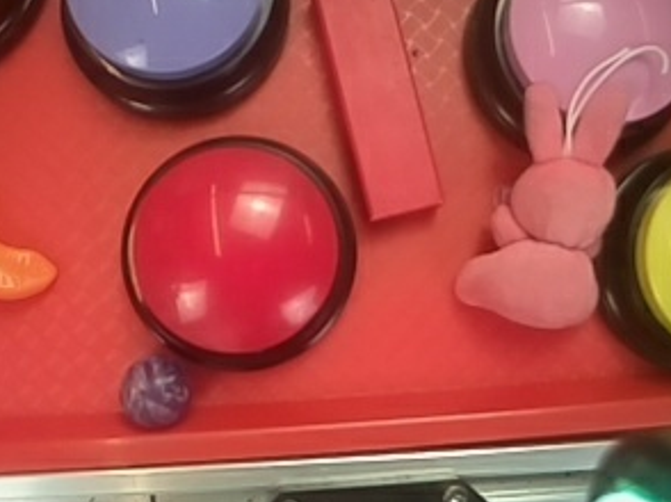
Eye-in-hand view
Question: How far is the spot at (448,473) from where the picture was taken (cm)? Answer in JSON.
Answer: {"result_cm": 28.5}

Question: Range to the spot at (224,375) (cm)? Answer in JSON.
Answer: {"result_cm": 28.5}

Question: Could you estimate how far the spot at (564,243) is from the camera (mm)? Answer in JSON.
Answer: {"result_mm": 276}

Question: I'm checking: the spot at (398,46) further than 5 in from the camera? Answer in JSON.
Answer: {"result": true}

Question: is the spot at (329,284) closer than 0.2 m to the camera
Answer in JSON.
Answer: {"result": false}

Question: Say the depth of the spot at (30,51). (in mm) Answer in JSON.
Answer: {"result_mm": 293}

